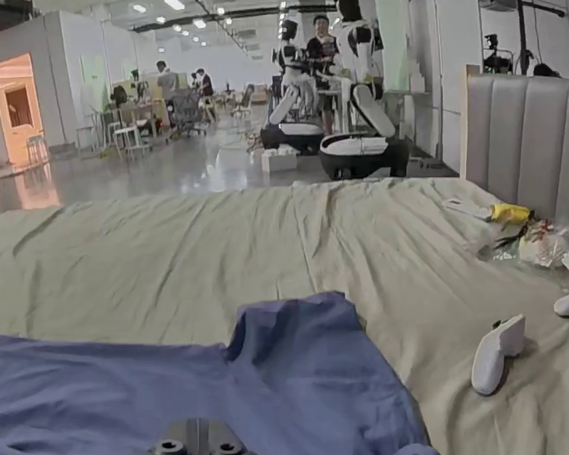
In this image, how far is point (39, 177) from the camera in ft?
15.391

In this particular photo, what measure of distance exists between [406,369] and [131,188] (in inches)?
143.81

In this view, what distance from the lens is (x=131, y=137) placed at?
5.907 m

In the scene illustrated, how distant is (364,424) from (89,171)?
515.7 cm

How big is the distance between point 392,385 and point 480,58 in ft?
9.065

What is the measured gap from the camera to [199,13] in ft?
22.126

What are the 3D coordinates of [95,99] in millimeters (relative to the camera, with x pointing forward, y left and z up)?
(6532, 3595, 2625)

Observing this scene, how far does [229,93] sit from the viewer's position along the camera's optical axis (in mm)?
6553

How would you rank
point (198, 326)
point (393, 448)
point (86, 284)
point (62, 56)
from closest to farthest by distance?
point (393, 448) < point (198, 326) < point (86, 284) < point (62, 56)

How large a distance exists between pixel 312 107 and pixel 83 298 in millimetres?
3932

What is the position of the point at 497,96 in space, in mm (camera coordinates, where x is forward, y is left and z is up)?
(930, -608, 366)

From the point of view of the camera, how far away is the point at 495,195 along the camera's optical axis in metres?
1.008

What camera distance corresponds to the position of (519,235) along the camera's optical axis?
0.736 meters

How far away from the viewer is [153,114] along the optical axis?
6095mm

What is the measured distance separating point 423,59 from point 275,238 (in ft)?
11.948

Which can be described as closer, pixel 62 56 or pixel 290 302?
pixel 290 302

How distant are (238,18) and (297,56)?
358.0cm

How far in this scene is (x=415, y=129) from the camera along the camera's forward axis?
417.0 cm

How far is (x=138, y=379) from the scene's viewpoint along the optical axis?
15.39 inches

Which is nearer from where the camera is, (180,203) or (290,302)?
(290,302)

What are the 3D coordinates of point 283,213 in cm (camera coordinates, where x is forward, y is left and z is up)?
(93.5, 0.1, 3.5)

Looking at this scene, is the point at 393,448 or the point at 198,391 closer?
the point at 393,448

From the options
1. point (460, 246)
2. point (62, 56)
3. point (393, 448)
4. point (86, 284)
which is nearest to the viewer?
point (393, 448)
